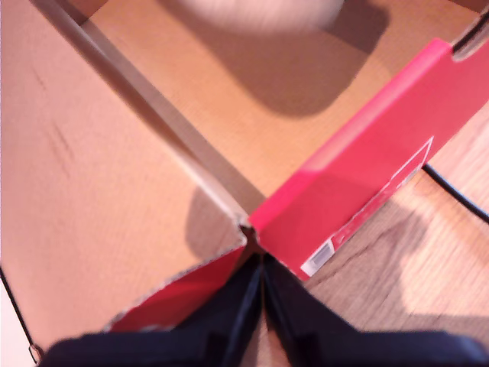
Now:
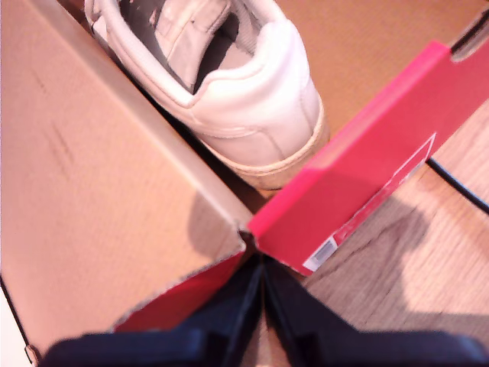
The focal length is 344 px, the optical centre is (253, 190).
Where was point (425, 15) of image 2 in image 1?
[421, 23]
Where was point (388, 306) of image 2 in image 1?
[386, 310]
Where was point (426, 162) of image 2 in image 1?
[422, 168]
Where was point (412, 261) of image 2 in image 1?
[410, 265]
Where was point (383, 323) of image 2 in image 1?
[381, 328]
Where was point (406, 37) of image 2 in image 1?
[402, 44]
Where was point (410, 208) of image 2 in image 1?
[407, 213]
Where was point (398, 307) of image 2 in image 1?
[396, 312]
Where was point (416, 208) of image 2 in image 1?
[413, 213]
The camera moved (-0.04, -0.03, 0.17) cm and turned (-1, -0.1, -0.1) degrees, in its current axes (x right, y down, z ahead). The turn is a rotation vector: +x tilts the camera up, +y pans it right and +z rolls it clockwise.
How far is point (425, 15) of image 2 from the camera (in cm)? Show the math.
Match in image 1: (421, 23)
Lens distortion: small
With the camera's turn undone = (421, 23) rotated by (1, 0.1, 0.1) degrees = (424, 16)
Parallax in x = 424 - 425 = -1 px, too small to triangulate
Depth by eye ≈ 24.0 cm
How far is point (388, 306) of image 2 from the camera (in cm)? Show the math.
Match in image 1: (386, 310)
Lens distortion: small
With the camera's turn undone = (386, 310) rotated by (1, 0.1, 0.1) degrees = (386, 304)
Parallax in x = 386 - 388 = -2 px, too small to triangulate
Depth by eye ≈ 19.0 cm
